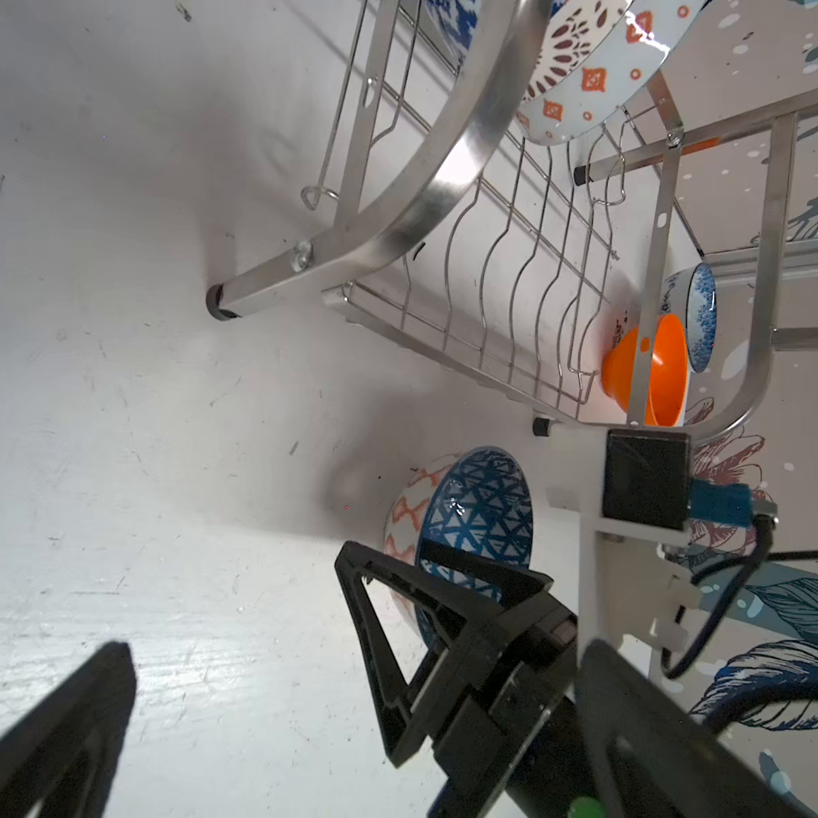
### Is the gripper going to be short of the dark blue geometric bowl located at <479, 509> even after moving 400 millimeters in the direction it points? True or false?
False

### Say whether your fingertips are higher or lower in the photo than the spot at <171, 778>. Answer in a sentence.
In the photo, the fingertips appear higher than the spot at <171, 778>.

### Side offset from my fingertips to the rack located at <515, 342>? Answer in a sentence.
The lateral move that lines the hand up with the rack located at <515, 342> is 139 millimeters to the right.

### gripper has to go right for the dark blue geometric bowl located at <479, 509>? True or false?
True

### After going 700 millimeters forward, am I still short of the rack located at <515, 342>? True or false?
False

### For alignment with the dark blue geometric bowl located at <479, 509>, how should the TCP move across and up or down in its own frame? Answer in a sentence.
In the tool frame, pointing the fingers straight at the dark blue geometric bowl located at <479, 509> calls for a shift of 84 millimeters to the right and 103 millimeters down.

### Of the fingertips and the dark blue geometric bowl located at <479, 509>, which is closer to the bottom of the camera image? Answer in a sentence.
The fingertips are nearer the bottom of the camera image than the dark blue geometric bowl located at <479, 509>.

